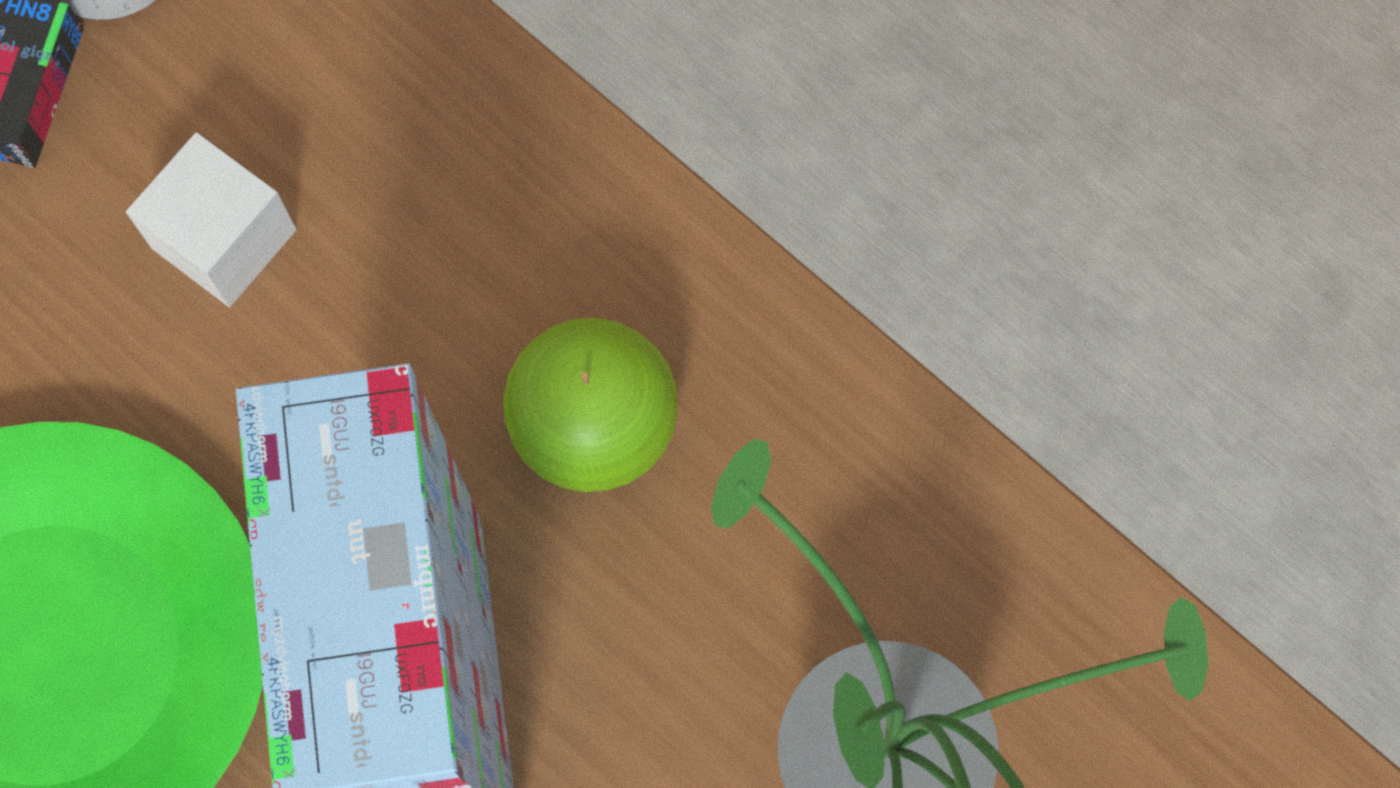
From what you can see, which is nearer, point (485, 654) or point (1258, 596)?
point (485, 654)

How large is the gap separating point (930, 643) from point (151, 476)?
35.9cm

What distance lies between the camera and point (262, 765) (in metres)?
1.01

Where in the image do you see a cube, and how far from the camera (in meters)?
[212, 219], 1.035 meters

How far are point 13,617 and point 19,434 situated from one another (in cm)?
8.2

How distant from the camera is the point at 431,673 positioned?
77.9cm

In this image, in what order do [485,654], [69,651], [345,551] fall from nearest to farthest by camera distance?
[345,551] → [485,654] → [69,651]

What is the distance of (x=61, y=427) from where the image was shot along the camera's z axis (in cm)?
103.6

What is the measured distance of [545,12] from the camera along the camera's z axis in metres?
1.93

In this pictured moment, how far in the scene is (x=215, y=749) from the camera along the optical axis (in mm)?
997

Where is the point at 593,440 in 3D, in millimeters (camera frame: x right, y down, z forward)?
(-46, 20, 986)

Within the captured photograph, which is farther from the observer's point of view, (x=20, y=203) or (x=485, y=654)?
(x=20, y=203)

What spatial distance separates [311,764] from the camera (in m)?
0.77

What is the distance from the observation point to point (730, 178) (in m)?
1.89

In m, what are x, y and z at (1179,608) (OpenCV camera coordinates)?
(0.178, 0.080, 0.849)

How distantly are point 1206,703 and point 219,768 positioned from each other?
1.425 feet

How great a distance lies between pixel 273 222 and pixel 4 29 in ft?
0.54

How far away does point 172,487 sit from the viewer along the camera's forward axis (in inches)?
40.61
